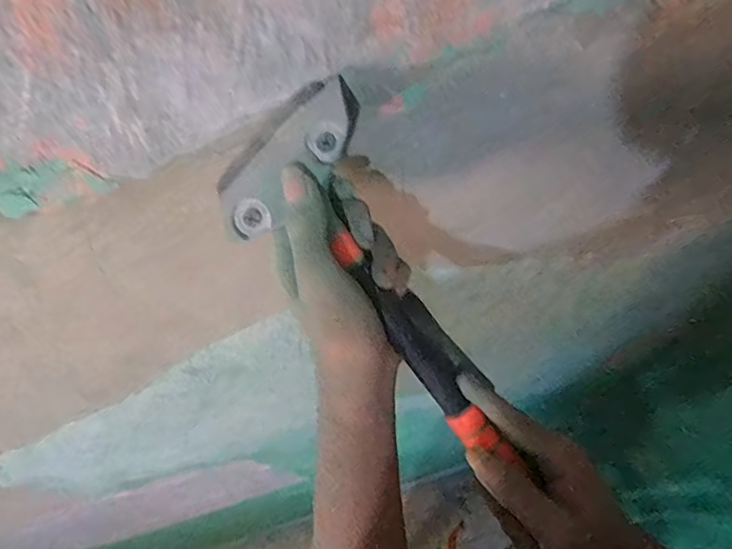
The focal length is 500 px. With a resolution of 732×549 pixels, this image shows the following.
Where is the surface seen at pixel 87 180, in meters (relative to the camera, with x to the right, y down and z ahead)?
(-0.156, -0.053, 0.285)

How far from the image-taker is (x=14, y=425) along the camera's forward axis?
19.52 inches

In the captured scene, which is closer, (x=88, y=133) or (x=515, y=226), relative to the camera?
(x=88, y=133)

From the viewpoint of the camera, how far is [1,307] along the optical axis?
34.9 cm

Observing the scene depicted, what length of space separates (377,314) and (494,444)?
11.5 centimetres

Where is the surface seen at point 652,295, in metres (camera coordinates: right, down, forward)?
(0.437, 0.032, 0.766)

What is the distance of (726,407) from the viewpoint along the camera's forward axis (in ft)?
2.713

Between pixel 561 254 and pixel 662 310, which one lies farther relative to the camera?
pixel 662 310

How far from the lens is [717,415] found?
2.757 feet

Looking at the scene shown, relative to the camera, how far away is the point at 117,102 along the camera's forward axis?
9.96 inches

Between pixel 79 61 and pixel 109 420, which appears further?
pixel 109 420

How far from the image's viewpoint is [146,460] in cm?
69.3

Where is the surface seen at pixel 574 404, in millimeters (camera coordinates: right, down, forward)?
(368, 230, 887)

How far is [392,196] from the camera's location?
376 millimetres

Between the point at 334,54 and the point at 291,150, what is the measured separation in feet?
0.181

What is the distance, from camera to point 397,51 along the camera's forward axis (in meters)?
0.275

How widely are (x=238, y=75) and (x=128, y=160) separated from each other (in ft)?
0.264

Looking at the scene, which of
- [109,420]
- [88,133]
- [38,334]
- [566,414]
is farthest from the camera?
[566,414]

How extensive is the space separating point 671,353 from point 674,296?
119 mm

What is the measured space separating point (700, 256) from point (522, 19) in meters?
0.572

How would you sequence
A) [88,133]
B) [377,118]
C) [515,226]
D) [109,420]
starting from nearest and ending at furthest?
1. [88,133]
2. [377,118]
3. [515,226]
4. [109,420]

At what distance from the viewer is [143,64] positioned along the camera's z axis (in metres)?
0.241

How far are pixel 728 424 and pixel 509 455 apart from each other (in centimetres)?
74.8
